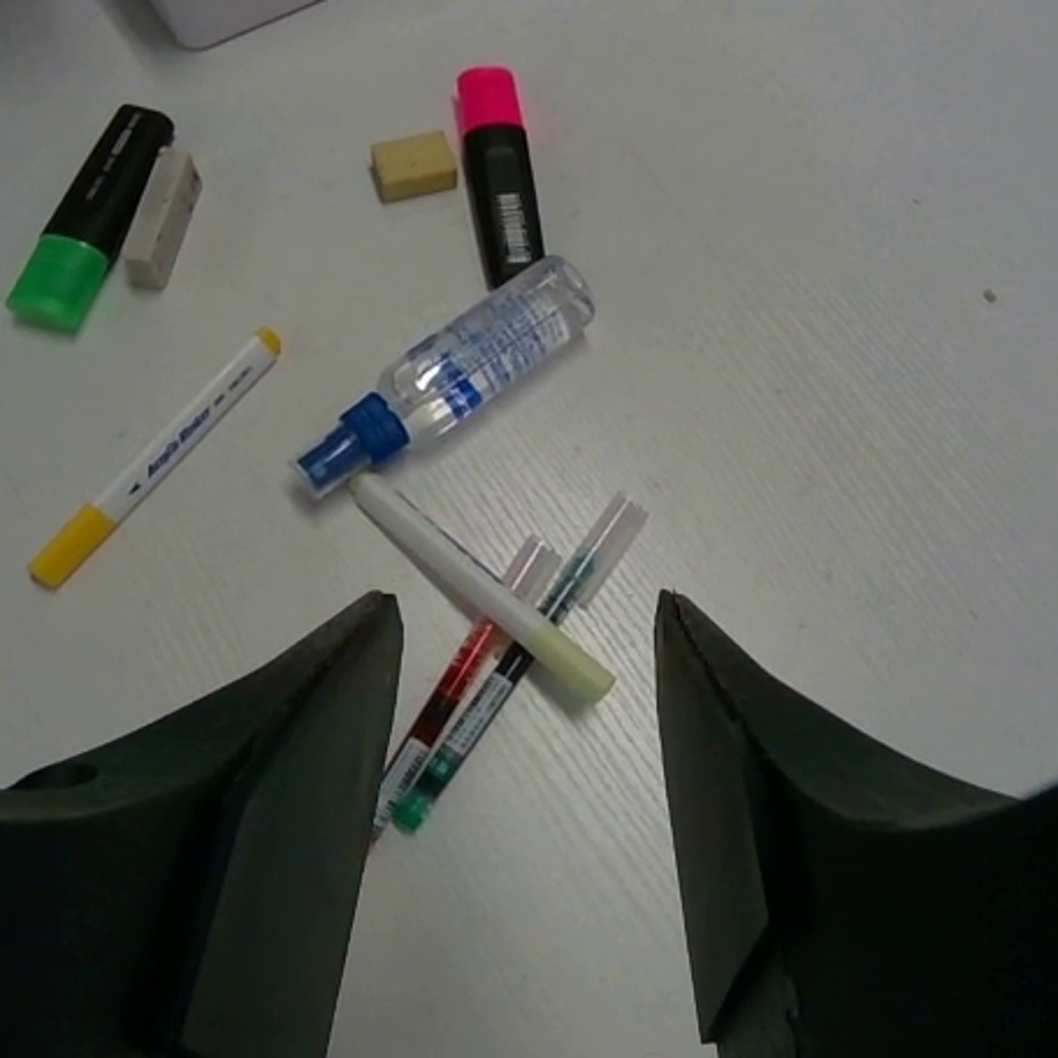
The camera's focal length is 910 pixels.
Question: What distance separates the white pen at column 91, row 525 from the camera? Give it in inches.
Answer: About 12.6 inches.

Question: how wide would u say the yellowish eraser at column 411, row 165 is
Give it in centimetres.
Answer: It measures about 2.4 centimetres.

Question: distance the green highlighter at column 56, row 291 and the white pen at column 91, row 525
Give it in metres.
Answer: Roughly 0.095 metres.

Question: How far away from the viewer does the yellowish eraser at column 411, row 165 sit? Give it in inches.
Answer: About 15.0 inches from the camera.

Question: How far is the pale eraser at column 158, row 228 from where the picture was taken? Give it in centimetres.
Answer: It's about 35.0 centimetres away.

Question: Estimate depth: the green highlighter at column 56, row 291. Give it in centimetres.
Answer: Its depth is about 34.2 centimetres.

